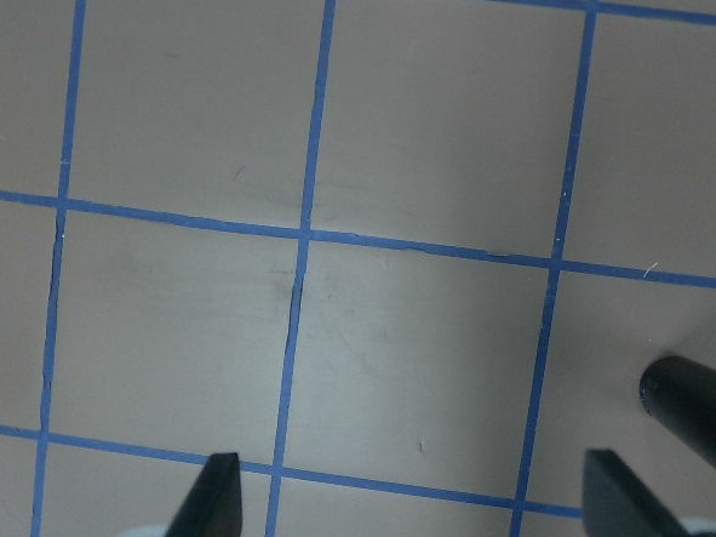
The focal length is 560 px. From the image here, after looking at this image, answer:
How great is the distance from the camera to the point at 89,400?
57.1cm

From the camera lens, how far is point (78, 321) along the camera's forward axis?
1.853 ft

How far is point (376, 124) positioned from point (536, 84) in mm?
153

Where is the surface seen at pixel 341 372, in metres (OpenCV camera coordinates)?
(-0.017, 0.102, 0.552)

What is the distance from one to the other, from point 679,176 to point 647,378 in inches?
7.54

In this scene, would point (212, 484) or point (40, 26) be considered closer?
point (212, 484)

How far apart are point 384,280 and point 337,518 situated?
0.244m

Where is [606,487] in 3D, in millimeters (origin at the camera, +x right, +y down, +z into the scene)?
(58, 52, 132)

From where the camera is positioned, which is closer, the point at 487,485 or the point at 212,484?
the point at 212,484

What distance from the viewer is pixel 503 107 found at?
20.53 inches

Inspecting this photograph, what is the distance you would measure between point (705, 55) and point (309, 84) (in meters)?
0.368

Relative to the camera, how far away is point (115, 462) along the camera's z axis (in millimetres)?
575

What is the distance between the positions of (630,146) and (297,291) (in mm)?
343

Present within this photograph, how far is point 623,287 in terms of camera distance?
1.734 feet

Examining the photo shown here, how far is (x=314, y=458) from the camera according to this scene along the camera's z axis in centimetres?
56.1

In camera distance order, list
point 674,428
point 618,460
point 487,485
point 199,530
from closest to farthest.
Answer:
1. point 199,530
2. point 618,460
3. point 674,428
4. point 487,485

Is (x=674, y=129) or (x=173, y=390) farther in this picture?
(x=173, y=390)

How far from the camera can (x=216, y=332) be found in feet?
1.827

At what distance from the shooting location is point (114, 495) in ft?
1.896

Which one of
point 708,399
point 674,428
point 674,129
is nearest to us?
point 708,399

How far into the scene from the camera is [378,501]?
0.561 m

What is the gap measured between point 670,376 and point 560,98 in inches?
10.61

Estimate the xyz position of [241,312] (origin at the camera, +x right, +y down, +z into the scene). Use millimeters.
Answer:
(-114, 43, 553)
